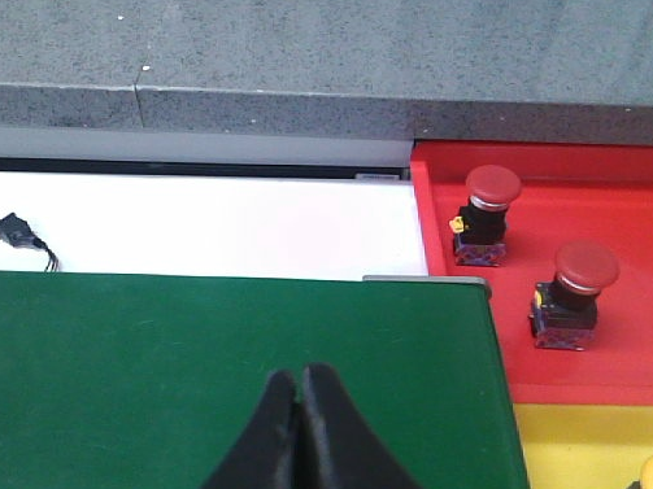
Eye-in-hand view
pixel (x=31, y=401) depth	333 millimeters
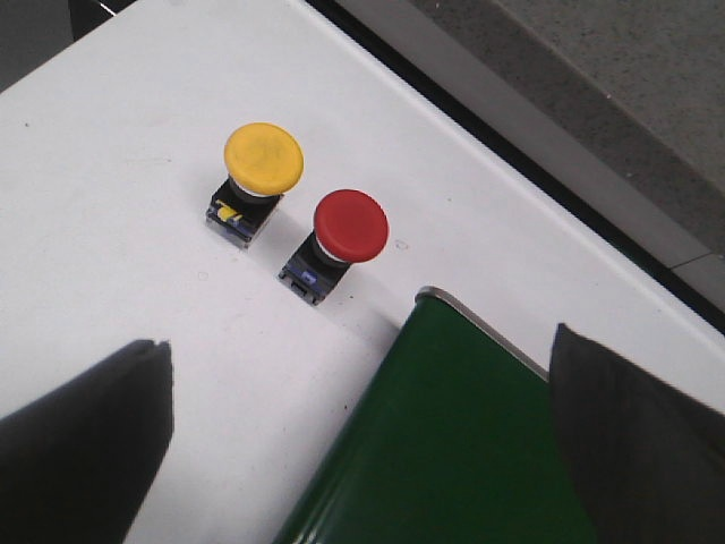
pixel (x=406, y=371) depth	257 millimeters
